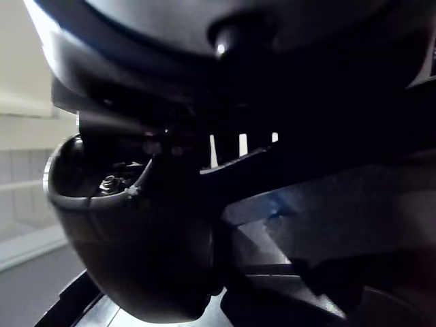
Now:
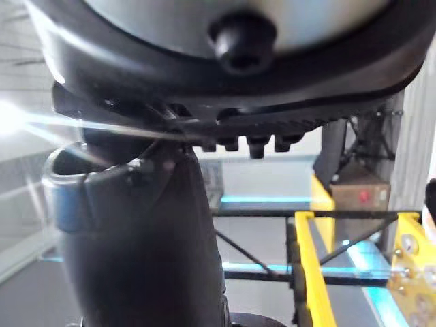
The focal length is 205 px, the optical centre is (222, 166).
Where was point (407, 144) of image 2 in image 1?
out of view
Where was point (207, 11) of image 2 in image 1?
moved
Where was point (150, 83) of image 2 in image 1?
on the gripper
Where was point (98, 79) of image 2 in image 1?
on the gripper
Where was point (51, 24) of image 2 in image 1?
on the gripper
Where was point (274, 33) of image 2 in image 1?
on the gripper
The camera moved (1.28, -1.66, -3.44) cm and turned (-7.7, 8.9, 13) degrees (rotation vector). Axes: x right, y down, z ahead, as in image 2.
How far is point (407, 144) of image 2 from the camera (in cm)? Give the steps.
In image 1: out of view, so can't triangulate
Depth by eye ≈ 125.2 cm
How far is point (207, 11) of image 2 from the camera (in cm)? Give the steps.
In image 1: it moved, so can't triangulate
Depth by eye ≈ 4.2 cm
